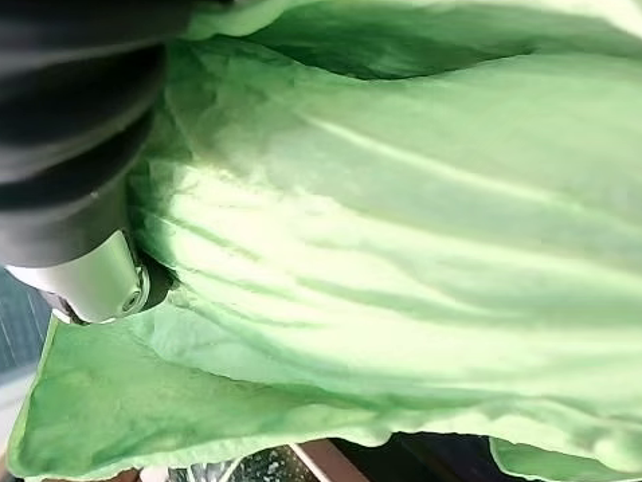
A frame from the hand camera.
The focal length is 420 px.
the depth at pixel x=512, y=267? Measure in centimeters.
8.1cm

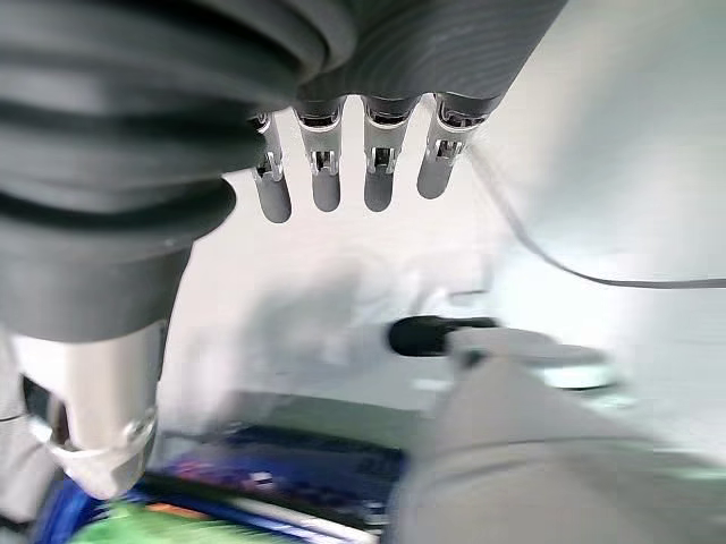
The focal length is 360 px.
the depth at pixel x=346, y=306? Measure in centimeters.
67.1cm

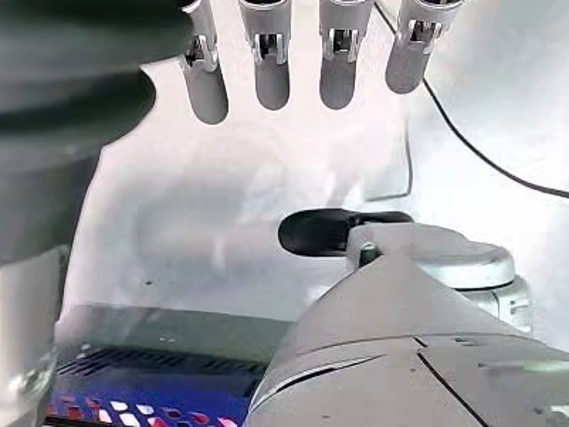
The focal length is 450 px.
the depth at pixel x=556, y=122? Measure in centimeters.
59.2cm

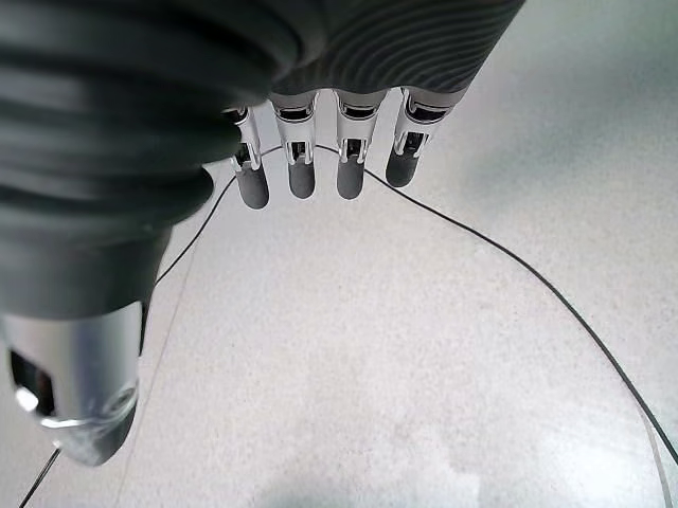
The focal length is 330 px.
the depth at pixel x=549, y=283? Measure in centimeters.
49.6cm

